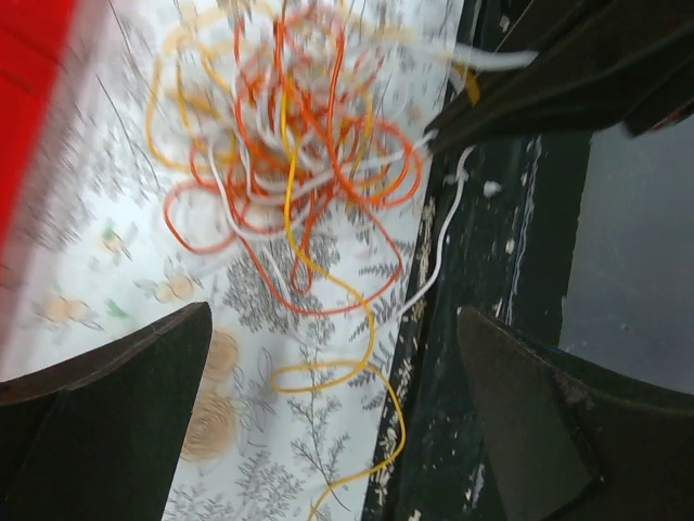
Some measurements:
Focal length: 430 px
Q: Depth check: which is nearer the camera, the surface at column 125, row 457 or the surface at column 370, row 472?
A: the surface at column 125, row 457
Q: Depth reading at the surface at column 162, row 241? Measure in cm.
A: ~23.0 cm
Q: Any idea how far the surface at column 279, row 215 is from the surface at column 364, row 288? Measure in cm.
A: ~7.2 cm
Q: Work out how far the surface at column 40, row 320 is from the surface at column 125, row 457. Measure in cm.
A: ~15.9 cm
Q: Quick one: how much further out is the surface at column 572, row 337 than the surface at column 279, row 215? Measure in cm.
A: ~8.9 cm
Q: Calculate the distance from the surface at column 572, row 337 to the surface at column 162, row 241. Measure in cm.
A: ~31.3 cm
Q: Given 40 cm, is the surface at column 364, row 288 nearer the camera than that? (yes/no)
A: yes
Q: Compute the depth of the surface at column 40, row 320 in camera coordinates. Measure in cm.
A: ~21.1 cm
